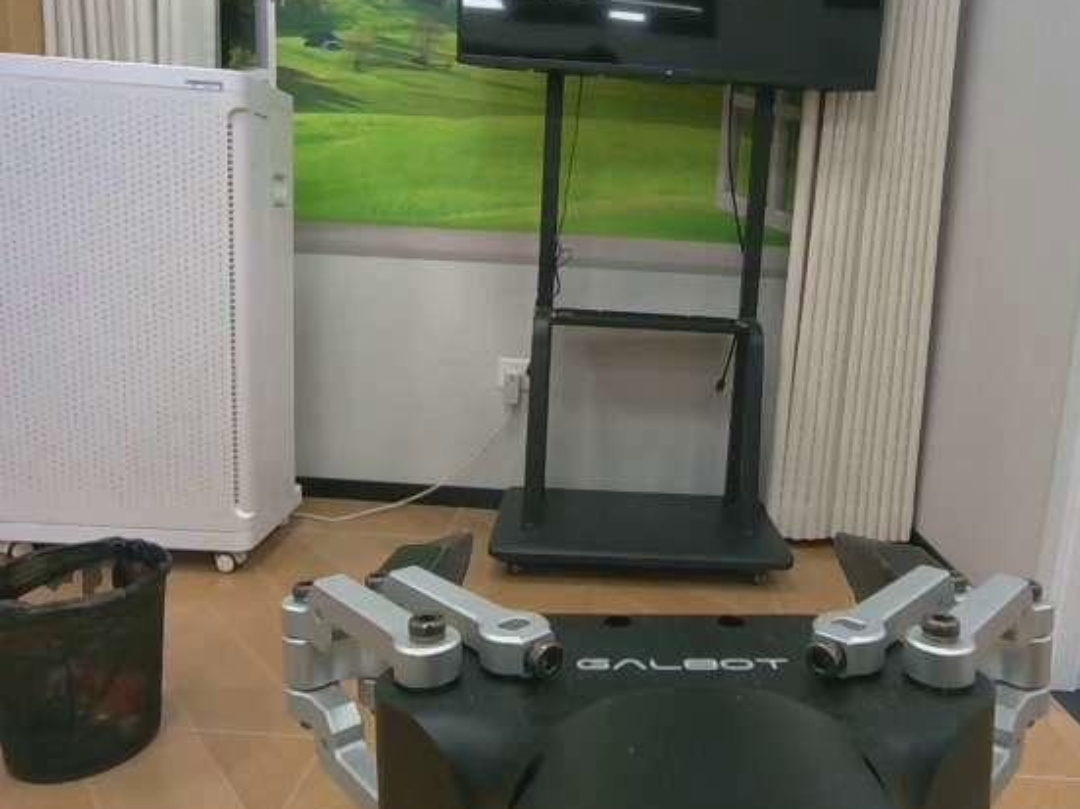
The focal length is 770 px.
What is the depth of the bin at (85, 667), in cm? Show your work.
True size ≈ 32.6 cm
Edge pixels: (85, 543), (85, 776)
Apparent size = 776 − 543 = 233 px
Distance = focal length × true size / apparent size = 770 × 32.6 / 233 = 107.7 cm
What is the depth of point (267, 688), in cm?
126.5
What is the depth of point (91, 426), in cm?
158.8
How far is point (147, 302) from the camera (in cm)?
154.6
